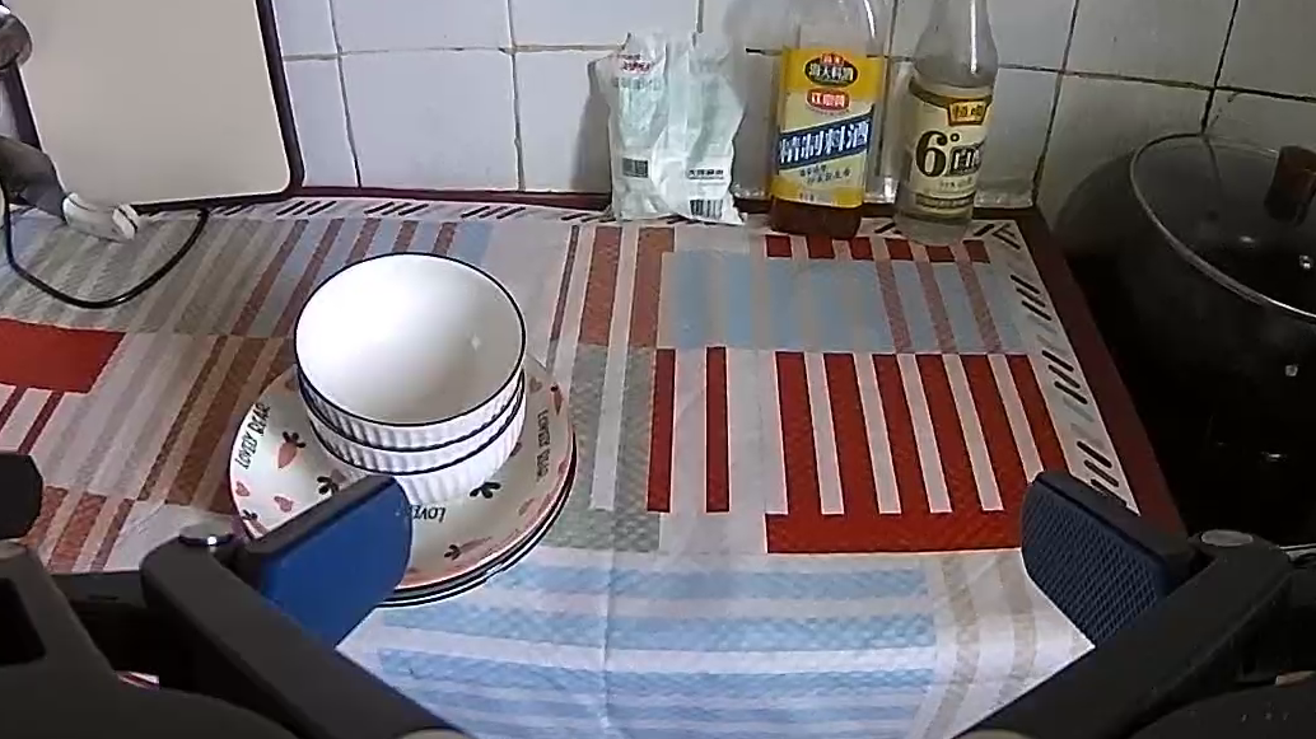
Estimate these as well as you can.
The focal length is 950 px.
### Let's figure out how wide the plastic bag is.
99 millimetres.

### The plastic bag: how long?
141 millimetres.

### For the plastic bag and the white plate at (280,468), whose distance to the camera is larger?
The plastic bag.

### depth from camera for the black pot
578 millimetres.

